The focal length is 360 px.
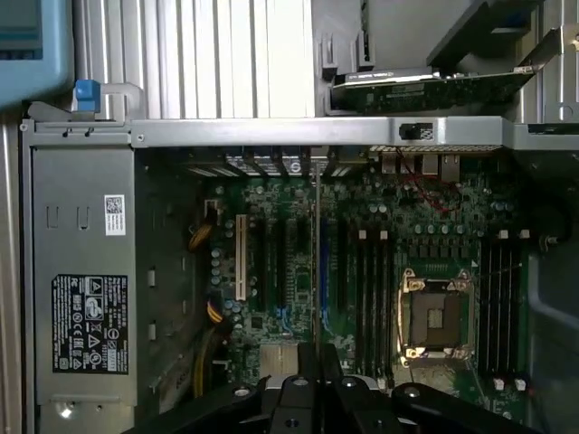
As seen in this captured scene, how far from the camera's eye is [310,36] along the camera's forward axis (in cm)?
37.5

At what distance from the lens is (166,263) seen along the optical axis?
0.28 m

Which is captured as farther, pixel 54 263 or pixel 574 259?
pixel 574 259

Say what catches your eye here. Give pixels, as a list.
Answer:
- ram [317,262]

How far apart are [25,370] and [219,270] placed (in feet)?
0.57

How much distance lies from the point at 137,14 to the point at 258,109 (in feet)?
0.56

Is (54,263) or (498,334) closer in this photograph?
(54,263)

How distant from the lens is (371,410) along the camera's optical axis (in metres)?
0.09

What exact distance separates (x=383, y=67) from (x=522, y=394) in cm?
36.5

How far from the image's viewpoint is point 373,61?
0.35 meters

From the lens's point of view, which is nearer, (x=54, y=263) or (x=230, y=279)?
(x=54, y=263)

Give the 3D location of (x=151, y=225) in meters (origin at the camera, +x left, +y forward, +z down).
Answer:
(0.096, 0.249, 0.003)

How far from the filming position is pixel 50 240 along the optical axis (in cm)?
22.6

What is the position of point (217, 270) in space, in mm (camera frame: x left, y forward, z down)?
(73, 363, 51)

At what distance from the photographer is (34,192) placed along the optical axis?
22.5cm

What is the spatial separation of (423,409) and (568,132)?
217 millimetres

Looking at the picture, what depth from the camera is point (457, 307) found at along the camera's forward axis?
35.9cm

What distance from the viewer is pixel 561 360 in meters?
0.31
